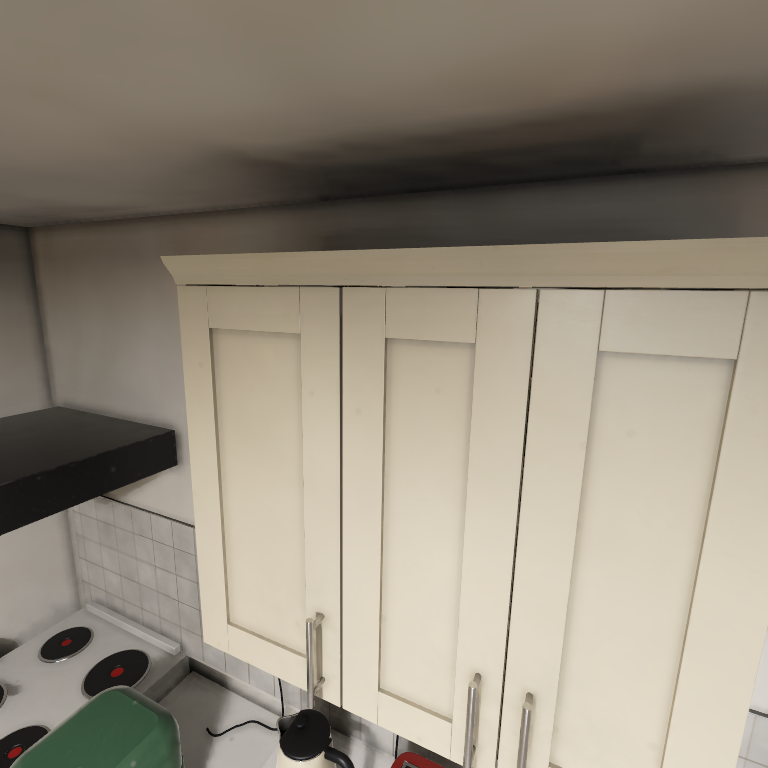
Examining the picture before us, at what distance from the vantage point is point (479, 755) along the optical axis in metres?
0.648

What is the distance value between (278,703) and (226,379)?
116.2 cm

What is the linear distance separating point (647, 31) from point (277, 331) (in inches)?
21.20

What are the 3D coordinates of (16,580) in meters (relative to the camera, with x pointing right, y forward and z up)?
(-1.316, 1.538, -0.703)

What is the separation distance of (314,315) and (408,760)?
40.41 inches

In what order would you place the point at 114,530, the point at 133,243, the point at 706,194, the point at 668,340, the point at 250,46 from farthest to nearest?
the point at 114,530
the point at 133,243
the point at 706,194
the point at 668,340
the point at 250,46

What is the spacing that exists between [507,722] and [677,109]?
2.679ft

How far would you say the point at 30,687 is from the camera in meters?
1.344

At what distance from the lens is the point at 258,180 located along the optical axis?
0.806 m

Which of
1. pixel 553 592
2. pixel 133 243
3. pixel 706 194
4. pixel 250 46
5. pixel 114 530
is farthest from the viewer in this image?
pixel 114 530

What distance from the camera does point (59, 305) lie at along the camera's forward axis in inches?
57.62

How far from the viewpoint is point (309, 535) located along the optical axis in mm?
717

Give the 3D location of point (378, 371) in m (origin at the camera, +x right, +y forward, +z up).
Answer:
(-0.008, 0.608, 0.018)

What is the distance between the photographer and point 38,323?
59.81 inches

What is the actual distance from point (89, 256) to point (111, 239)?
0.125 metres

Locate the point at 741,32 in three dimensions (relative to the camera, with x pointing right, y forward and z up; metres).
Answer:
(0.282, 0.339, 0.277)

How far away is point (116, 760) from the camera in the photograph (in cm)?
90.8

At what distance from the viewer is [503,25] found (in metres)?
0.336

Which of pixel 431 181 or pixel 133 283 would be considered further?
pixel 133 283

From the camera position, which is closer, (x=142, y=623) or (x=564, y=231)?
(x=564, y=231)

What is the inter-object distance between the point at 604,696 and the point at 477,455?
0.352 m

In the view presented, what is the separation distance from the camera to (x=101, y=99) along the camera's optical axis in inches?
18.84

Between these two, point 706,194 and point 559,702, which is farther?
point 706,194
